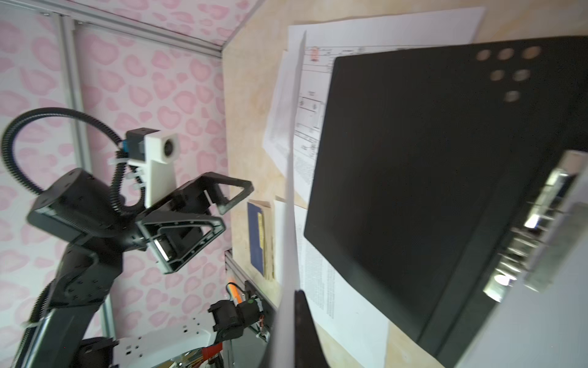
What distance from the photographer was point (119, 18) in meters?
0.57

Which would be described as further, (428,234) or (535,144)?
(428,234)

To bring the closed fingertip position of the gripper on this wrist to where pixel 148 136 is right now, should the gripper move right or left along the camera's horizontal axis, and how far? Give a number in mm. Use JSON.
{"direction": "left", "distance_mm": 155}

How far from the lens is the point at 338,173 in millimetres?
333

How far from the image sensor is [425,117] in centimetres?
22.6

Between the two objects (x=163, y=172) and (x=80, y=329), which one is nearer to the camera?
(x=163, y=172)

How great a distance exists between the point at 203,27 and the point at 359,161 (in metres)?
0.64

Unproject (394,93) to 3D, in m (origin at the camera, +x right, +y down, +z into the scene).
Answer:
(0.125, -0.104, 0.250)

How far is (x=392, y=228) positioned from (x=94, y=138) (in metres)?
0.80

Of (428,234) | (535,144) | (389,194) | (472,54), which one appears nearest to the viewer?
(535,144)

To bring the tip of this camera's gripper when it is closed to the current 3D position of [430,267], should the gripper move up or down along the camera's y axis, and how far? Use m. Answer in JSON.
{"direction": "down", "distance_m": 0.038}

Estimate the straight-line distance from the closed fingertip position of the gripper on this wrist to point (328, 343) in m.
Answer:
0.39

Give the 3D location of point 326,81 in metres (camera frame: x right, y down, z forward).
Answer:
(0.056, -0.160, 0.340)

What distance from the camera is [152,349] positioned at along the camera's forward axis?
427mm

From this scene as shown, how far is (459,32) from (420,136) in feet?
0.31

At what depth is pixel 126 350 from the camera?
1.353 ft

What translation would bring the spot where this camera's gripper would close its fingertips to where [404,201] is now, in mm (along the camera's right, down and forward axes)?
(138, -31, 158)

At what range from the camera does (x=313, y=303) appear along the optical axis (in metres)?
0.42

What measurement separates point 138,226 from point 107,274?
135mm

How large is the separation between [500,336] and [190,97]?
0.88 meters

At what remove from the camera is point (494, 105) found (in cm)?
18.2

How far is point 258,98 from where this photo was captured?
52.5 centimetres

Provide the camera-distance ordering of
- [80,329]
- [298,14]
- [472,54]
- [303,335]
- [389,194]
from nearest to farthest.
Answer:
1. [303,335]
2. [472,54]
3. [389,194]
4. [80,329]
5. [298,14]

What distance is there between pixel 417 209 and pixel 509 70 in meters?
0.14

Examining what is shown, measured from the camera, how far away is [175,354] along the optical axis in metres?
0.45

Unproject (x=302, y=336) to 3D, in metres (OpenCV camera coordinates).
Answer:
(0.003, 0.046, 0.066)

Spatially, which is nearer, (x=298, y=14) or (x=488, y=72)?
(x=488, y=72)
